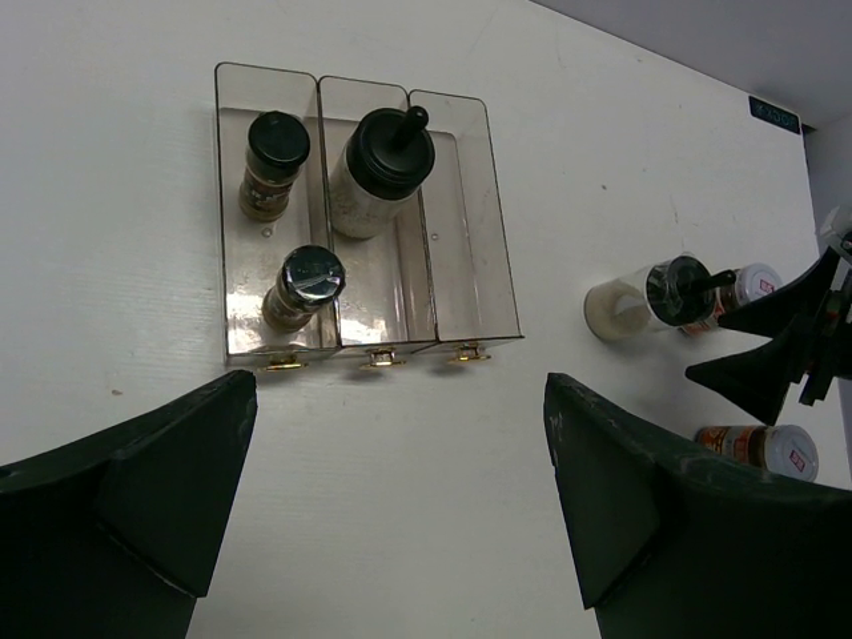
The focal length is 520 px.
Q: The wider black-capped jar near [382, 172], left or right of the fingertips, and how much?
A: 0.020m left
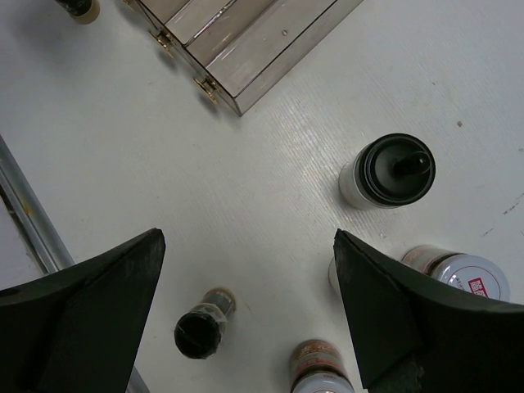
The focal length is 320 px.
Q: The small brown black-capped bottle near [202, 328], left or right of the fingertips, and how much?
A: 0.045m left
